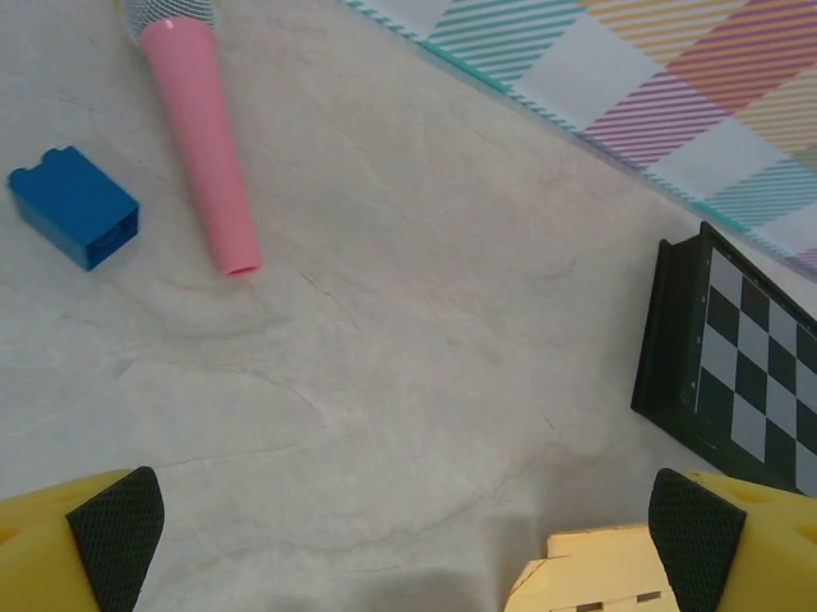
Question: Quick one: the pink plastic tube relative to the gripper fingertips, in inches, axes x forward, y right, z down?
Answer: (6.2, -4.5, -6.6)

